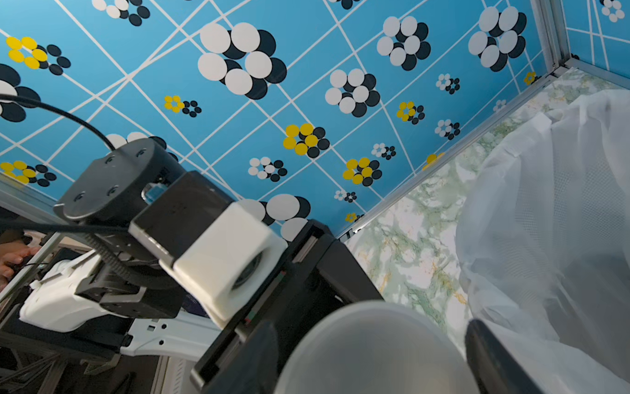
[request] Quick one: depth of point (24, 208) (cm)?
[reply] Point (24, 208) sits about 64.0 cm away.
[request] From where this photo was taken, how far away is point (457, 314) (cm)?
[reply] About 49.7 cm.
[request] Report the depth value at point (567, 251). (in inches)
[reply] Point (567, 251) sits about 14.4 in away.
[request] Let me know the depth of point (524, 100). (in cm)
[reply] 61.0 cm or so.
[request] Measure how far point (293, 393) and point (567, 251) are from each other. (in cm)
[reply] Estimated: 43.4 cm.
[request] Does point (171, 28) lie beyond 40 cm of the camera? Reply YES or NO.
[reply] YES
